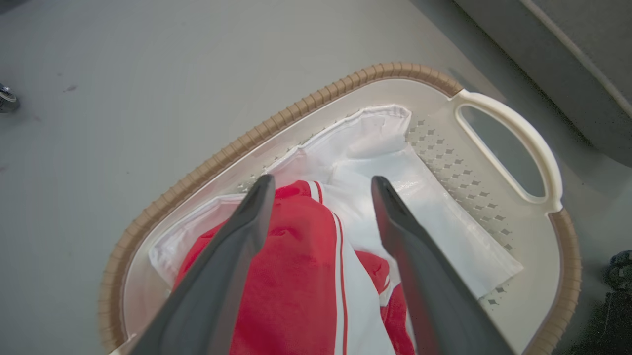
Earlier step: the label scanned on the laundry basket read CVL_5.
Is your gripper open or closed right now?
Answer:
Your gripper is open.
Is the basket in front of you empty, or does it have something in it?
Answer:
It has fabric items in it.
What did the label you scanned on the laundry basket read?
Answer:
CVL_5
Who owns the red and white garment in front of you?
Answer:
Can't tell from the photo.
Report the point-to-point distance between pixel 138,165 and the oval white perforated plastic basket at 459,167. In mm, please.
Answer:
Roughly 364 mm.
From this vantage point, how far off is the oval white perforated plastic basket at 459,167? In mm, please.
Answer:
Roughly 229 mm.
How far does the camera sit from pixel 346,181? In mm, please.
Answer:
Roughly 255 mm.
